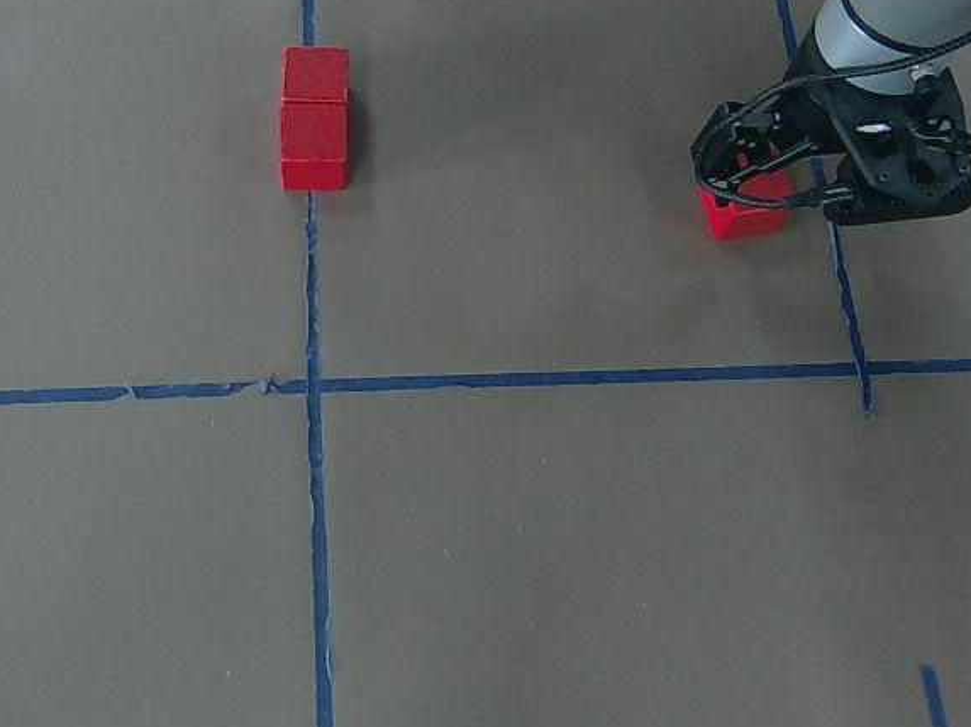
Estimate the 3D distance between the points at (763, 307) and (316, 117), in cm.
36.3
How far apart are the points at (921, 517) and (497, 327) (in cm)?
32.1
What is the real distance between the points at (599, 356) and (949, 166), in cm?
29.1
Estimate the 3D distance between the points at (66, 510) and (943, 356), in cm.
63.9
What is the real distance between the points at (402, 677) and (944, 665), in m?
0.36
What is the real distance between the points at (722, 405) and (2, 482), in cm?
50.7
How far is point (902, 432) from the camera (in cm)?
84.2
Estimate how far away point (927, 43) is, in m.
0.60
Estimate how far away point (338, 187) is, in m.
0.89
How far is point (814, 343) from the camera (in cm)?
86.4
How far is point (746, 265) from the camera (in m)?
0.89
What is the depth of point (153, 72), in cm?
93.4
